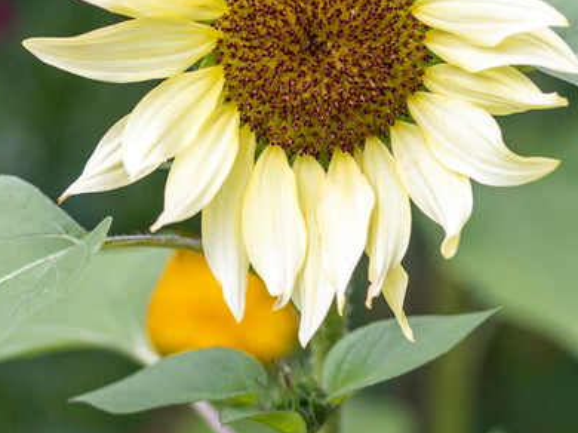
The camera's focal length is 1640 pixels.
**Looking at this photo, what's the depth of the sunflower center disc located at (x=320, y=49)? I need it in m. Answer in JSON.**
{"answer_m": 0.399}

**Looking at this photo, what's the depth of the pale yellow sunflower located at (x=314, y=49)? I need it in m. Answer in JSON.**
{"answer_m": 0.398}

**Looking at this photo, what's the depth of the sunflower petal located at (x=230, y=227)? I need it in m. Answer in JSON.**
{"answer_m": 0.369}

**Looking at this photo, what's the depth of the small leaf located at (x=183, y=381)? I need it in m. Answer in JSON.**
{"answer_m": 0.375}

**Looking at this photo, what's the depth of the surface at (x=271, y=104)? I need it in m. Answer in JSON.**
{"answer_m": 0.386}

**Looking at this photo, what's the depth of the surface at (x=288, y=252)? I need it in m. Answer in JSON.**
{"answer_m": 0.364}

